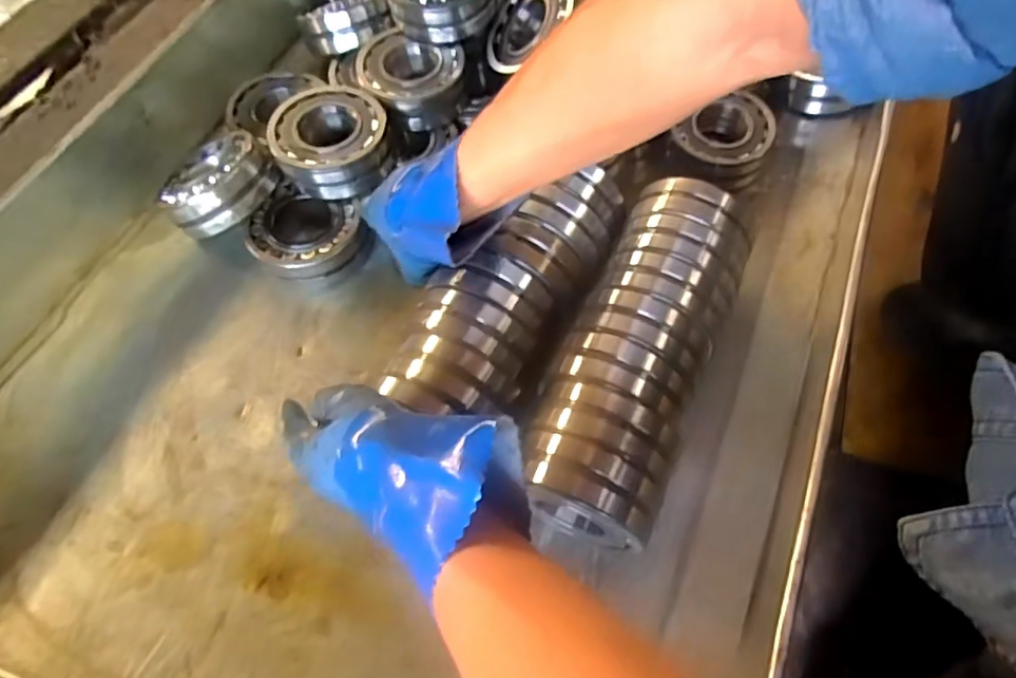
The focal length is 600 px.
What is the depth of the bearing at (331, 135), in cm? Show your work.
Edges: (267, 142), (390, 142)
Real size ≈ 12.7 cm
Apparent size = 390 - 267 = 123 px
Depth = focal length × real size / apparent size = 600 × 12.7 / 123 = 62.0 cm
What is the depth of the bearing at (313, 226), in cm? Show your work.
Edges: (245, 234), (368, 234)
Real size ≈ 12.6 cm
Apparent size = 368 - 245 = 123 px
Depth = focal length × real size / apparent size = 600 × 12.6 / 123 = 61.5 cm
